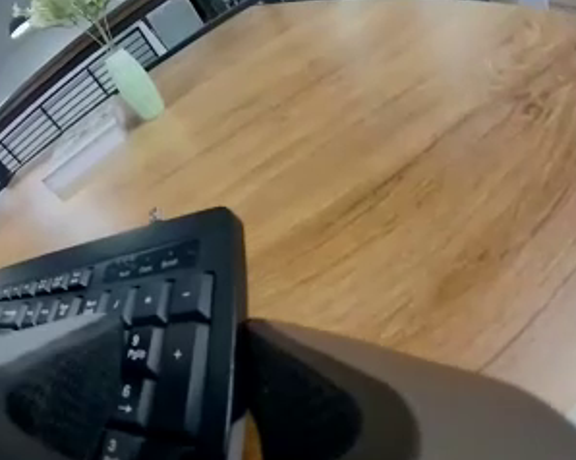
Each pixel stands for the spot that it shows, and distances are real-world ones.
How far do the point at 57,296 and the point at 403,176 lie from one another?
0.203 metres

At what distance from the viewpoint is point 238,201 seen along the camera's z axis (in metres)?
0.223

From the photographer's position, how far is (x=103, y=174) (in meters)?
0.357

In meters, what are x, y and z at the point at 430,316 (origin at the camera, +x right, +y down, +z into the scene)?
(0.065, 0.039, 0.136)

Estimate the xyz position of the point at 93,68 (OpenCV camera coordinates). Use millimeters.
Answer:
(-3756, -3255, 4367)

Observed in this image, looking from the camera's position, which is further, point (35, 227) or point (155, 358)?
point (35, 227)

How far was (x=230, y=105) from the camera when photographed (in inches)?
13.38

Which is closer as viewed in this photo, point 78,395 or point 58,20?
point 78,395

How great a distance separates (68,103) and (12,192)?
5662mm

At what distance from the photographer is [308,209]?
197mm

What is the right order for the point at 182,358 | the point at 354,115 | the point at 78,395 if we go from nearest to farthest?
1. the point at 78,395
2. the point at 182,358
3. the point at 354,115

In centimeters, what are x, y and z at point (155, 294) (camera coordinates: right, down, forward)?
(-4.7, 2.5, 10.0)

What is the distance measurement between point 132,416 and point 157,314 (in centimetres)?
3.7

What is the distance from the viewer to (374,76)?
0.265 m

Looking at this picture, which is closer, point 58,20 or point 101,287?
point 101,287

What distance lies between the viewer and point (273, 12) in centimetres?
59.9

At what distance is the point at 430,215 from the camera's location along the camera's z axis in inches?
6.51

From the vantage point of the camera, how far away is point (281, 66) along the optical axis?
360 millimetres

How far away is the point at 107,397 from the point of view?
81 millimetres

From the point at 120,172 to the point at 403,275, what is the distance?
0.346 meters

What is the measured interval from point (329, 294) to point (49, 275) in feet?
0.469

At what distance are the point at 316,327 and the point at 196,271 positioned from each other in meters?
0.073

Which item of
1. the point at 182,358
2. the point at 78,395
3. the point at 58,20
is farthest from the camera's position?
the point at 58,20
